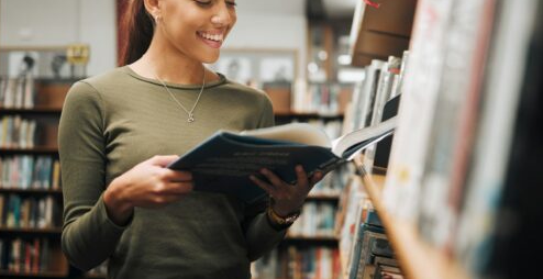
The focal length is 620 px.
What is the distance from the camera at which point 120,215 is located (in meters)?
1.14

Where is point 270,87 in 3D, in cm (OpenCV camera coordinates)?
(0, -44, 521)

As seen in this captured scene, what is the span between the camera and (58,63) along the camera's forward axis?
7.01 m

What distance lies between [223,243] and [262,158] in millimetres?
402

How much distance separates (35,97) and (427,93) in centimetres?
519

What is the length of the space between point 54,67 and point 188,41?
6049 mm

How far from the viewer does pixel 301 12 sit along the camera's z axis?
7514 mm

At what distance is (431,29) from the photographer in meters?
0.54

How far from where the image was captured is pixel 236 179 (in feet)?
3.63

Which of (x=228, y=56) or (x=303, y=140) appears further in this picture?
(x=228, y=56)

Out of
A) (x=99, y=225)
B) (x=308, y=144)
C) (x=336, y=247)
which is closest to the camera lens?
(x=308, y=144)

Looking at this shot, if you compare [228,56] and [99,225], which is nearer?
[99,225]

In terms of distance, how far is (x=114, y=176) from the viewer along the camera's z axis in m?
1.26

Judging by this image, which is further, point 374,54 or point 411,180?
point 374,54

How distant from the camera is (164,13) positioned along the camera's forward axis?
4.33 ft

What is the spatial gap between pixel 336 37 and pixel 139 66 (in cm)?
703

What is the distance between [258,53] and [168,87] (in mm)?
6105

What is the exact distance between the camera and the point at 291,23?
7508 millimetres

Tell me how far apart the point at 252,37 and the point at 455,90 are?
7.08 m

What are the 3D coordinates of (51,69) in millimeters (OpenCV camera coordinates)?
(-2437, -771, 7008)

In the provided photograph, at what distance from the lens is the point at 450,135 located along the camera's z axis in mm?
430

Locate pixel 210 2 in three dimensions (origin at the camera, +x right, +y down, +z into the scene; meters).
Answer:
(-0.12, -0.28, 1.29)

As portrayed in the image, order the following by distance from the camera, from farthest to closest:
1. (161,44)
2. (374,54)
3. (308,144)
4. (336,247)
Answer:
1. (336,247)
2. (374,54)
3. (161,44)
4. (308,144)
